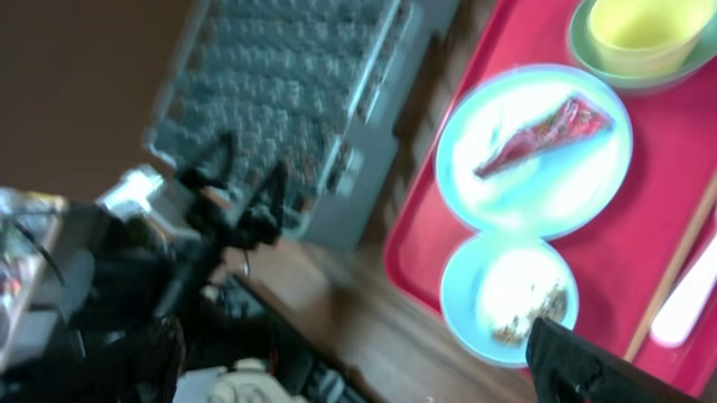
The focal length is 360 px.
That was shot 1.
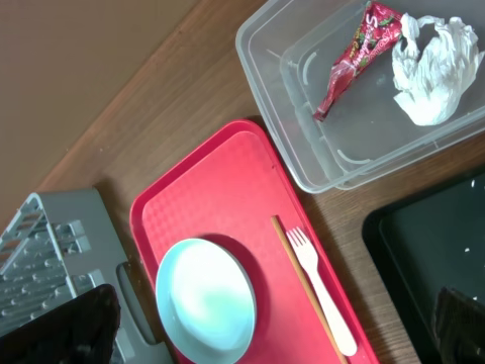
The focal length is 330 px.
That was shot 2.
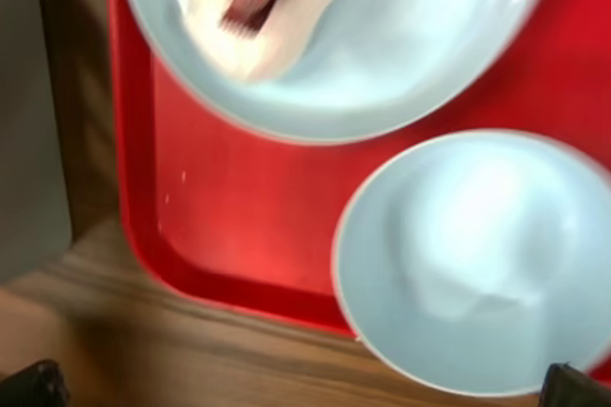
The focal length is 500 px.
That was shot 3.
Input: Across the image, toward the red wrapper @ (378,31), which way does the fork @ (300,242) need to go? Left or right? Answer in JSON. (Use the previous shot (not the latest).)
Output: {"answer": "right"}
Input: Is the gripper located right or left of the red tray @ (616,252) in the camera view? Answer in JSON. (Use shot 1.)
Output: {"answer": "left"}
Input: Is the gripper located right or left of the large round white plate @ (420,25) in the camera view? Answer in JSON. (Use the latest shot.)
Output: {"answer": "left"}
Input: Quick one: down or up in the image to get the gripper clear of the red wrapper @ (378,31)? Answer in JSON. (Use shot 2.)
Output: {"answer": "down"}
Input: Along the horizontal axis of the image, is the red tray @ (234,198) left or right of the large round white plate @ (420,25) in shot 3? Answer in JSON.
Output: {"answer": "left"}
